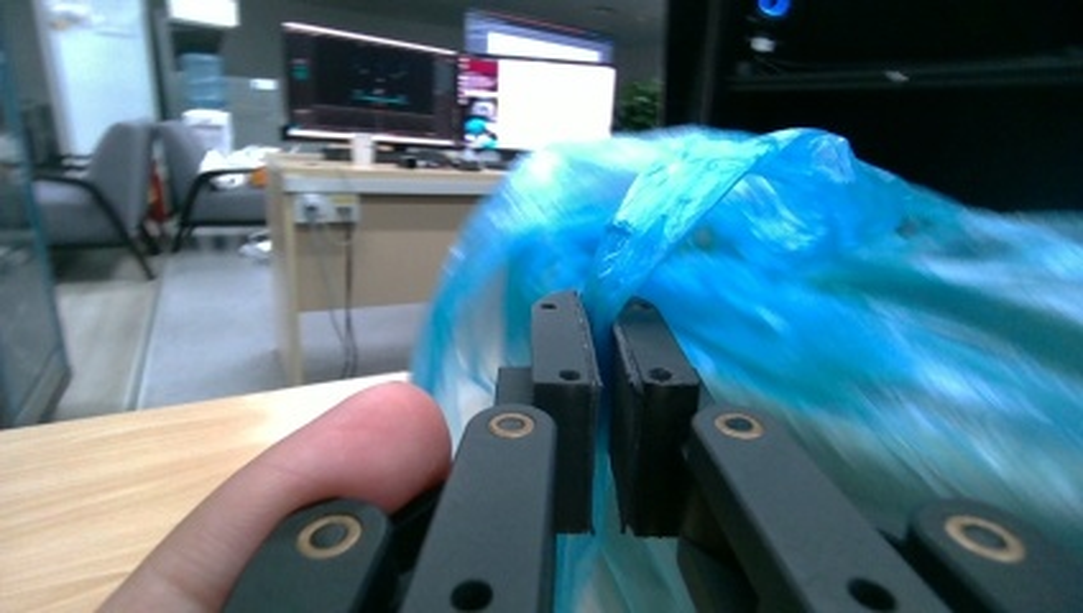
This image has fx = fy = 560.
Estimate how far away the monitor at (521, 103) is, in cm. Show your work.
Physical size ~ 61.5 cm
Edge pixels: (459, 100), (612, 109)
Apparent size = sqrt((612 - 459)**2 + (109 - 100)**2) = 153 px
Distance from the camera = focal length * physical size / apparent size = 560 * 61.5 / 153 = 225.1 cm
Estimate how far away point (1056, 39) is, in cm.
100.6
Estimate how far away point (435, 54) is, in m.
2.059
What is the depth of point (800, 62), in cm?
142.5
